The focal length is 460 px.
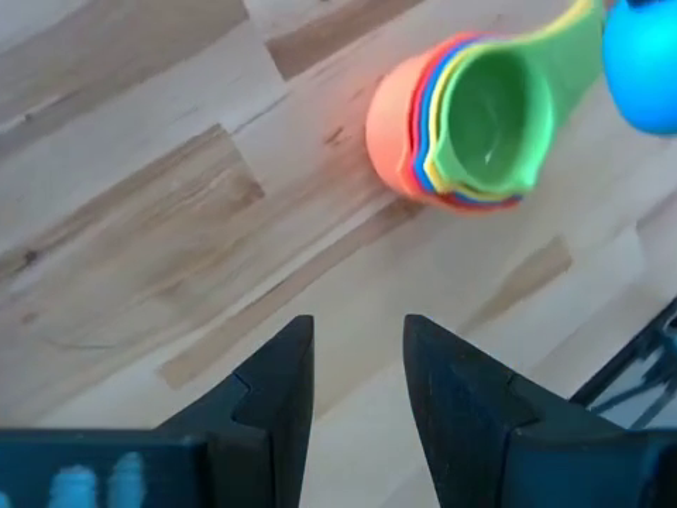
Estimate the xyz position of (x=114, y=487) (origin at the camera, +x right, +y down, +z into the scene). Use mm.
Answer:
(-18, 19, 36)

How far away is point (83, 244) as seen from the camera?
8.29 inches

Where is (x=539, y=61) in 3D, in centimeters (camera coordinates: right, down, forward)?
(9.4, -9.1, 21.7)

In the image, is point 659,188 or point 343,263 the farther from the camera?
point 659,188

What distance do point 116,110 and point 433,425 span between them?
196mm

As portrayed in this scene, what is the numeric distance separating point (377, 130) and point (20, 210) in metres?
0.172

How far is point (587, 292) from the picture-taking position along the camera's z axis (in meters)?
0.359

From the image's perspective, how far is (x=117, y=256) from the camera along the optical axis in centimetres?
21.7

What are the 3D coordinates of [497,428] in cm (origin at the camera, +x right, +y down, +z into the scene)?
(2.2, 2.4, 6.3)

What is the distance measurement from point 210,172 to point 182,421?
185mm

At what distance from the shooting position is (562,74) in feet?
0.739

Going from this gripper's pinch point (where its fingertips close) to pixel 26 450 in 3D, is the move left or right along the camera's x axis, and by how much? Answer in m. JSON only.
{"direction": "left", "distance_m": 0.031}

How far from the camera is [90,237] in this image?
8.31 inches

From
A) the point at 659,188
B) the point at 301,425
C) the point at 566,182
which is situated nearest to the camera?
the point at 301,425

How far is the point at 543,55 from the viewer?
218 millimetres

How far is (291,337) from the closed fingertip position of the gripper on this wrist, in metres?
0.026

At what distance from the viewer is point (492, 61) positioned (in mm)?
212

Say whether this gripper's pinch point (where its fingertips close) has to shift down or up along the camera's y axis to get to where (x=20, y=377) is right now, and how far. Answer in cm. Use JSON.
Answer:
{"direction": "down", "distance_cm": 3.9}

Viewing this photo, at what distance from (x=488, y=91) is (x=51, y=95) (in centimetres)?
20.2

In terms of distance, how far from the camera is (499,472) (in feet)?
0.206

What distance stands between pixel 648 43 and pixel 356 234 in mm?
159

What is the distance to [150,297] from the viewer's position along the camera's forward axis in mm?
227

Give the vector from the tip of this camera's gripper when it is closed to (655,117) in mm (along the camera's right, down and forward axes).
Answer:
(104, -68, 53)

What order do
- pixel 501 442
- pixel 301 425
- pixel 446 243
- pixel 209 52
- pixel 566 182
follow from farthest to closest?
pixel 566 182 > pixel 446 243 > pixel 209 52 > pixel 301 425 > pixel 501 442

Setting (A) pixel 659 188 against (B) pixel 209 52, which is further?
(A) pixel 659 188

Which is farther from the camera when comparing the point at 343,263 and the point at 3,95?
the point at 343,263

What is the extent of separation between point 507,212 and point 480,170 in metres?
0.088
